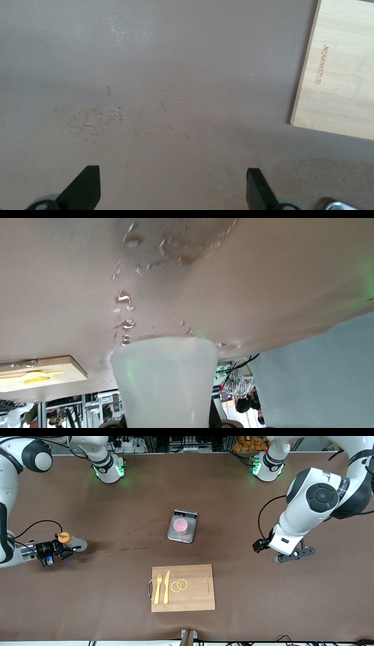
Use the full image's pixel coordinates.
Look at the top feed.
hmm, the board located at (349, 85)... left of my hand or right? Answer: Right, that's it.
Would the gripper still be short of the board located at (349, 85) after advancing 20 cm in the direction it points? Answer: Yes.
